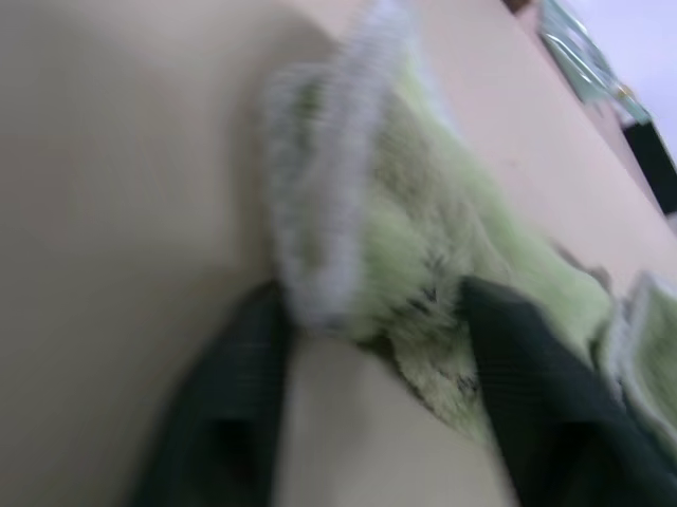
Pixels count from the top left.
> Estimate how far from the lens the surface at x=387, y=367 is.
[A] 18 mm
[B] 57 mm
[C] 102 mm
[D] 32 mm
C
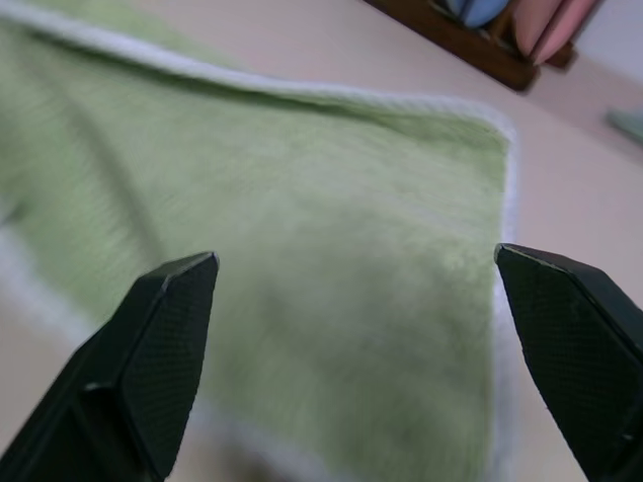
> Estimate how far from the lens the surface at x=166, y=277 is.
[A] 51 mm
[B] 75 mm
B
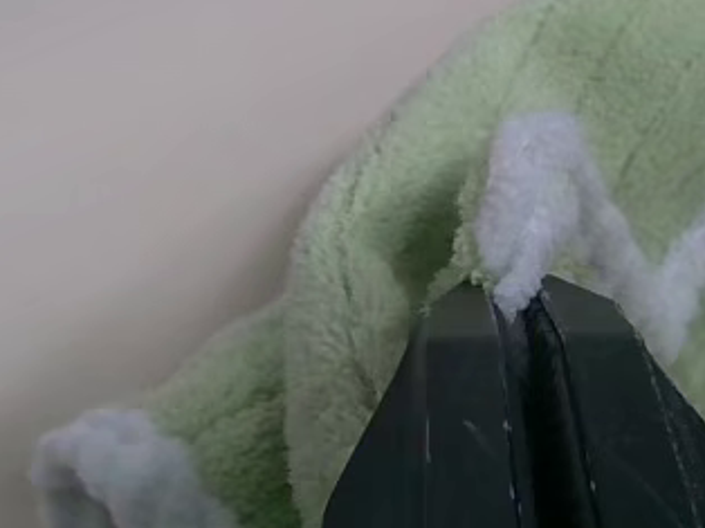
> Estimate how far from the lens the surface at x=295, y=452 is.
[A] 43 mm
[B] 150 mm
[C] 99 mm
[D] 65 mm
C
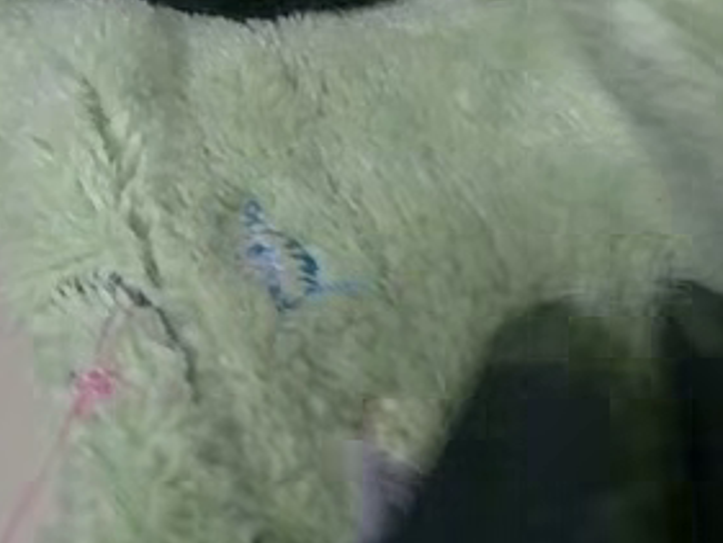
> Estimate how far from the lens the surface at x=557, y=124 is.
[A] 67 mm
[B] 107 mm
B
